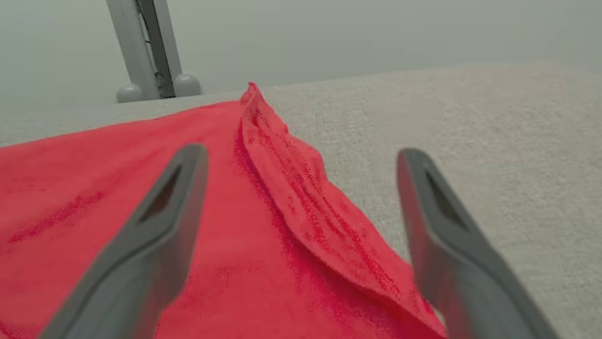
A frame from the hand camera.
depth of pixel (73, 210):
25.8 centimetres
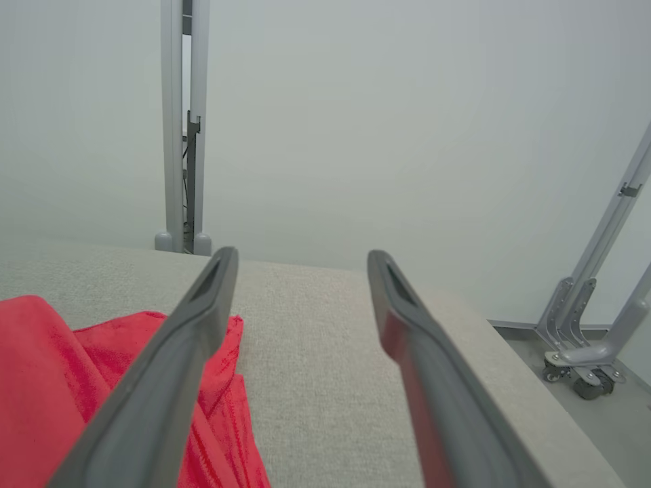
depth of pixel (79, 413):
18.3 centimetres
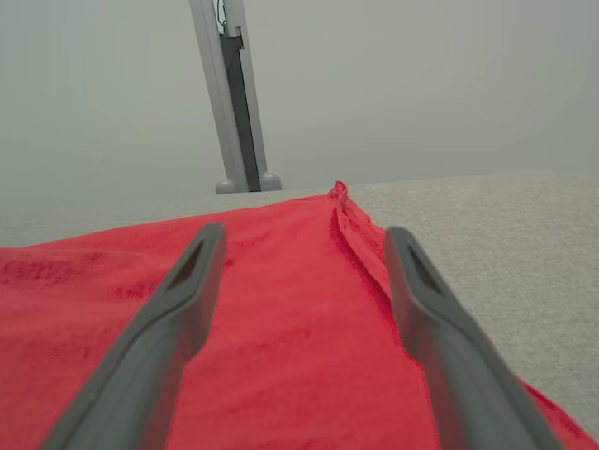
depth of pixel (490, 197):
37.2 centimetres
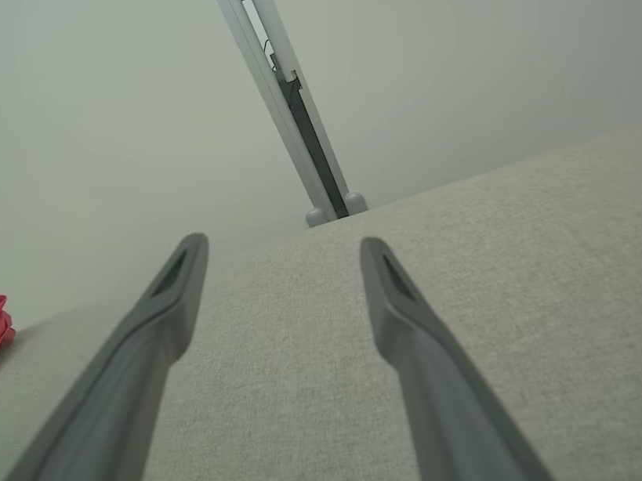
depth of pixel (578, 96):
69.3 centimetres
